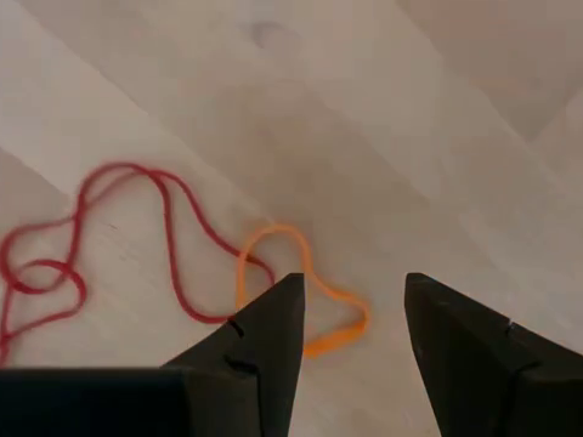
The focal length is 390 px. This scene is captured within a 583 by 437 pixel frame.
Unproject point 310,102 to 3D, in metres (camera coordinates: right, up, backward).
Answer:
(0.008, 0.045, -0.152)

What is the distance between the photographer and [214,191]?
159 mm

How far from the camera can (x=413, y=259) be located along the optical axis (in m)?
0.167

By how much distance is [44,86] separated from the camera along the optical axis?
0.489 feet

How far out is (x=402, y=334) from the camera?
0.573 ft

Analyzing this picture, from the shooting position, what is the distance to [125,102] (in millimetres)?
151

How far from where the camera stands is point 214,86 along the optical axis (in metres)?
0.150

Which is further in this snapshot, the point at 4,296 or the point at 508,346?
the point at 4,296

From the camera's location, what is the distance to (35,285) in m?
0.165

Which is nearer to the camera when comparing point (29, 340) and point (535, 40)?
point (535, 40)

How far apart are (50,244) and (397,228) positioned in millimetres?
141

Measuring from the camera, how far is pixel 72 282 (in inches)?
6.50

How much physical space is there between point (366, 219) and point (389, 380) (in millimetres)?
78

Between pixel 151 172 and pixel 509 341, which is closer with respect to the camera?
pixel 509 341

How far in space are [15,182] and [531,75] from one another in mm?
207

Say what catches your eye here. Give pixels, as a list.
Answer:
- small orange band [309, 265]
- tangled red band [72, 266]

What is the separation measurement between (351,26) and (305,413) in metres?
0.168

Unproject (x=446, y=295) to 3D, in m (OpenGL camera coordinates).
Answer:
(0.035, -0.017, -0.086)
